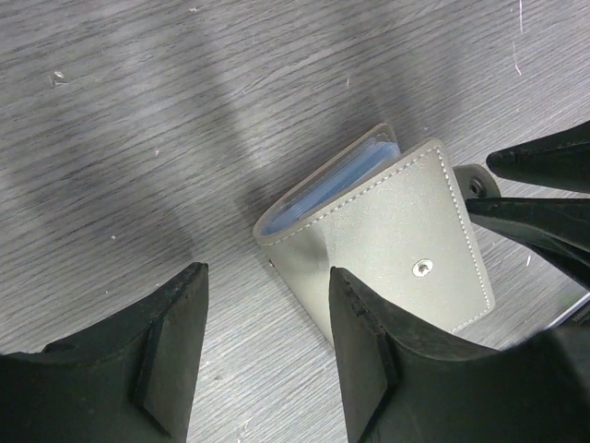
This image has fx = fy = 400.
1. So which is further, the point at (356,281) or the point at (241,180)?
The point at (241,180).
2. is the point at (287,133) nearer to camera compared to the point at (190,406)
Yes or no?
No.
3. Checking: how far is the point at (444,273) from my camera right now?
17.5 cm.
